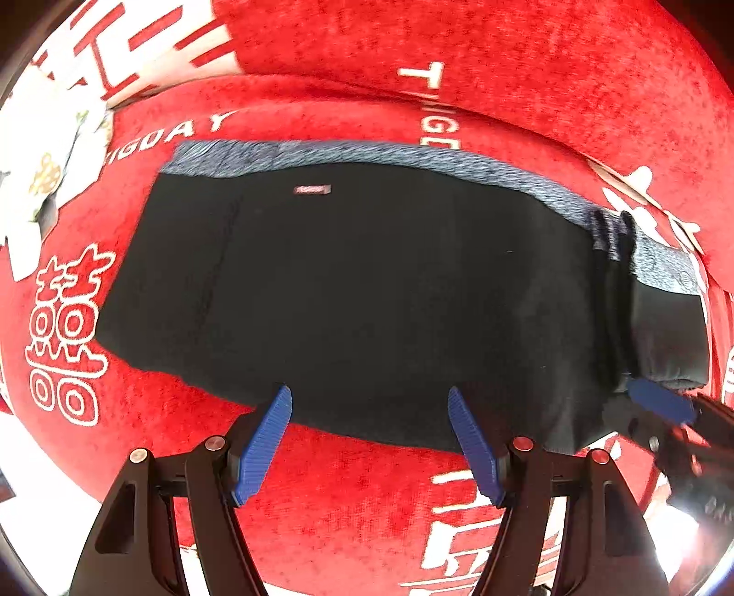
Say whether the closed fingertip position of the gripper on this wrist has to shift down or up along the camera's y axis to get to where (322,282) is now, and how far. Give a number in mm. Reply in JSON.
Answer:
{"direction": "up", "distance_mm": 51}

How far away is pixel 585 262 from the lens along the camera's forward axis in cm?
16.8

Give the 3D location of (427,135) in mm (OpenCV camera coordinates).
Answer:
(53, -155, 214)

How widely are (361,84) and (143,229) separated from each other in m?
0.228

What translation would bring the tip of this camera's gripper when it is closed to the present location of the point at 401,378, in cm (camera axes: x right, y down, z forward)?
(1.9, 0.3, 2.2)

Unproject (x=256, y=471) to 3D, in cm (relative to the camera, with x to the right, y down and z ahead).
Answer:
(-3.4, 4.9, 7.2)

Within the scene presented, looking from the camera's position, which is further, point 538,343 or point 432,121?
point 432,121

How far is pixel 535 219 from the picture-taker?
170 mm

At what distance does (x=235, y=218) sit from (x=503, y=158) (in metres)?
0.233

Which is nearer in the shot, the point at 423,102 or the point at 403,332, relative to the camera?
the point at 403,332

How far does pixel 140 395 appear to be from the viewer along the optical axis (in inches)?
6.47

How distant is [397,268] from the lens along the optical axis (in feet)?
0.536

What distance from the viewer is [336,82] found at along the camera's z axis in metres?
0.199

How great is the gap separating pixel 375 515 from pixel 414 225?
195 mm

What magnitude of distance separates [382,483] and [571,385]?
14.3 centimetres

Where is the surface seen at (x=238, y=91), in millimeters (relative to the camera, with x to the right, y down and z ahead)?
(-133, -225, 203)

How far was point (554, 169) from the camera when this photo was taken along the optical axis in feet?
0.702

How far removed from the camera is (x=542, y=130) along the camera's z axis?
18.7cm

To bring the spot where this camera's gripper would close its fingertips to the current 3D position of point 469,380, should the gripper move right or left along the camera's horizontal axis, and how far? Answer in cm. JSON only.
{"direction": "right", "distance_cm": 5.8}

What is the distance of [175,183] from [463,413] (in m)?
0.254

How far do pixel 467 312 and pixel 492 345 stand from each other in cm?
2.5

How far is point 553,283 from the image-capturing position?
16.2cm

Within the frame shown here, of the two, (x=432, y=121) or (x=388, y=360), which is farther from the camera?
(x=432, y=121)

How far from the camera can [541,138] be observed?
219 mm

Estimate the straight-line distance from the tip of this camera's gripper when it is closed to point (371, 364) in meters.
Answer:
0.025
